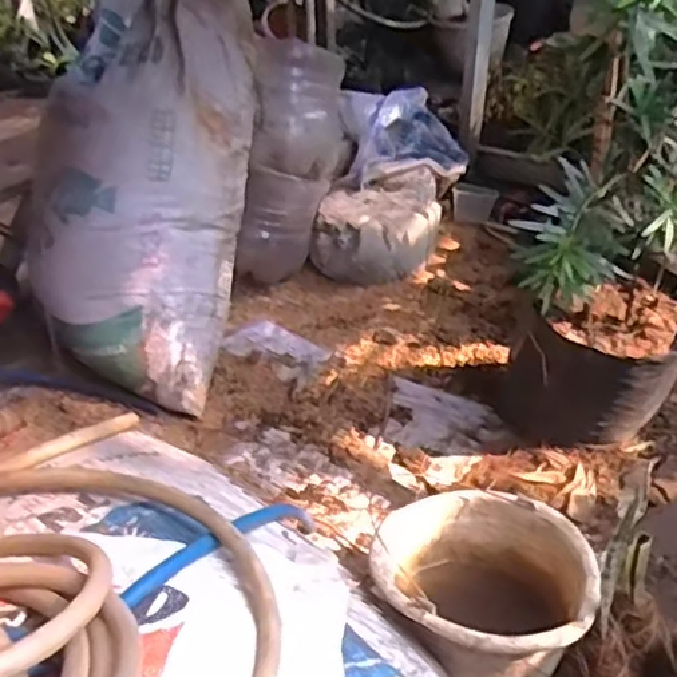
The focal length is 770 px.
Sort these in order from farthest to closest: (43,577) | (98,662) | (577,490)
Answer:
(577,490) → (43,577) → (98,662)

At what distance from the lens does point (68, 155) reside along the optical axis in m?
1.215

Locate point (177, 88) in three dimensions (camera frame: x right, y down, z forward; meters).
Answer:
(-0.248, -0.381, 1.224)

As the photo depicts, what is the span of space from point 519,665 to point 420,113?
1421mm

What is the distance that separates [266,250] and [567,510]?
2.792 ft

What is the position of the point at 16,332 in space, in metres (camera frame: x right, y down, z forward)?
(-0.637, -0.009, 1.540)

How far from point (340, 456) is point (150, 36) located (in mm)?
703

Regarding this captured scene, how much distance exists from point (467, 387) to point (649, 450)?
0.314 metres

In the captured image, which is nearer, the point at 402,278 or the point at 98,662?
the point at 98,662

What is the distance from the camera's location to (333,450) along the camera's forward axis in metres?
1.232

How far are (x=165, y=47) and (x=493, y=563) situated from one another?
2.936 feet

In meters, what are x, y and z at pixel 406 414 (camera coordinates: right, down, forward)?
(0.114, 0.129, 1.292)

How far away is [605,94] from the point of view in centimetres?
96.6

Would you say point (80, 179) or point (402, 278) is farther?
point (402, 278)

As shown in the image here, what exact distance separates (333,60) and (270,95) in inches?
6.15

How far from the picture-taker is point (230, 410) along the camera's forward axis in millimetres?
1320

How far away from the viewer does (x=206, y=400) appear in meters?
1.307

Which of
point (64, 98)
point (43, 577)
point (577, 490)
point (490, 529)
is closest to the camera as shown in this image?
point (43, 577)

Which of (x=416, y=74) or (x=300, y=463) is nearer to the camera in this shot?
(x=300, y=463)

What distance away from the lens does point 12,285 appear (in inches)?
58.68

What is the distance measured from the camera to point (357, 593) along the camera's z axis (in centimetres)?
80.4

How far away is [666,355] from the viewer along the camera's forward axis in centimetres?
104.6

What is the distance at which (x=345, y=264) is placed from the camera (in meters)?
1.637
